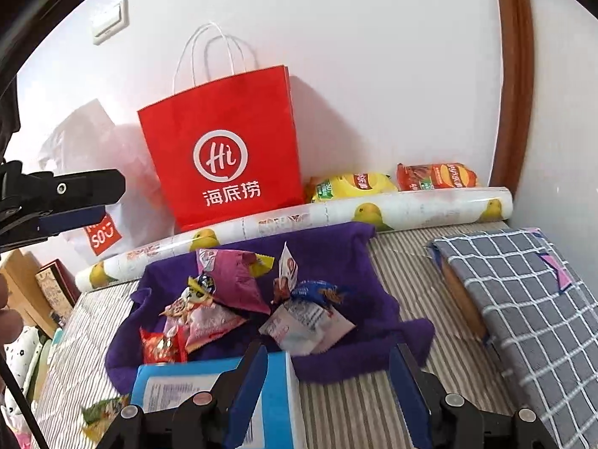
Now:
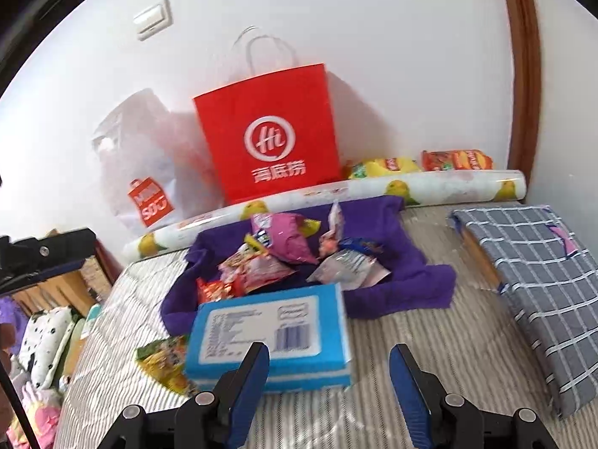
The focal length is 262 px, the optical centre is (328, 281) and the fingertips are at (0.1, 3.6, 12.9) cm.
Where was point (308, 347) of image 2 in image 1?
[252, 440]
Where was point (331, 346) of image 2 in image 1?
[279, 439]
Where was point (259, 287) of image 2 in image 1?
[203, 344]
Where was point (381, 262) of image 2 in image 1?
[343, 313]
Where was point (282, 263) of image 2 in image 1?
[230, 310]
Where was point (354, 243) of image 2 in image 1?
[310, 291]
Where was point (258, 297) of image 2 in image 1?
[196, 366]
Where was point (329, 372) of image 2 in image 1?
out of view
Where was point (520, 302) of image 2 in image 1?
[509, 361]
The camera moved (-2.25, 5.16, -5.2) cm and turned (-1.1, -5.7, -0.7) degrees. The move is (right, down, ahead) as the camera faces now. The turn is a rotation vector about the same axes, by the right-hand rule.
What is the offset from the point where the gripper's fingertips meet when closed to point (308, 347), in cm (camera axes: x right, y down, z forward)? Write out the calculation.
Match in image 1: (252, 440)
Lens distortion: too large to triangulate
Depth ~ 20.9 cm
Right of the camera ~ -1.7 cm
Down from the camera ~ 5.4 cm
From the fingertips = (right, down, depth) - fingertips = (-1.7, 5.4, 20.9) - (0.1, 3.6, 12.9) = (-1.8, 1.8, 8.0) cm
Is that point where the fingertips would close? no
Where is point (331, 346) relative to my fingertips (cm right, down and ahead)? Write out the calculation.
Match in image 1: (279, 439)
Lens distortion: too large to triangulate
Depth ~ 20.8 cm
Right of the camera = (x - centre x) * depth / focal length = (331 - 328) * 20.8 / 262 = 0.2 cm
Down from the camera = (y - centre y) * depth / focal length = (346 - 281) * 20.8 / 262 = 5.2 cm
From the fingertips = (right, down, depth) - fingertips = (0.2, 5.2, 20.8) - (0.1, 3.6, 12.9) = (0.1, 1.6, 7.9) cm
Is that point where the fingertips would close? no
